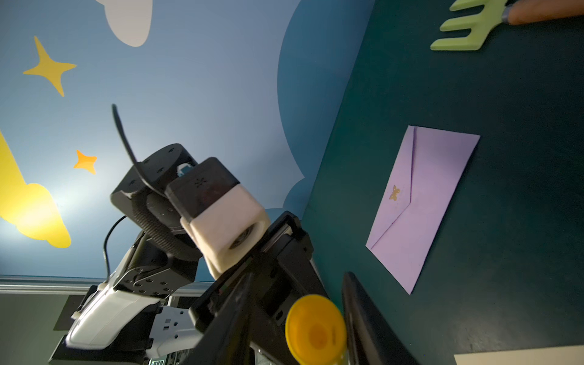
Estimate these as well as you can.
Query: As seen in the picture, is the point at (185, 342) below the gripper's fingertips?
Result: yes
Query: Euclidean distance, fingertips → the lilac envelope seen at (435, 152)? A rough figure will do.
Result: 301 millimetres
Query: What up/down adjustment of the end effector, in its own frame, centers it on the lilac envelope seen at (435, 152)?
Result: down 25 millimetres
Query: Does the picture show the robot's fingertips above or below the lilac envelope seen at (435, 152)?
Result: below
